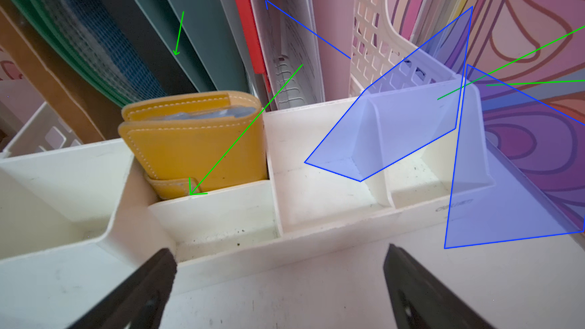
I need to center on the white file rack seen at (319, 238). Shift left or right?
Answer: right
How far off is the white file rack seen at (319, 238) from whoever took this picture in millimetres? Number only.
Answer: 160
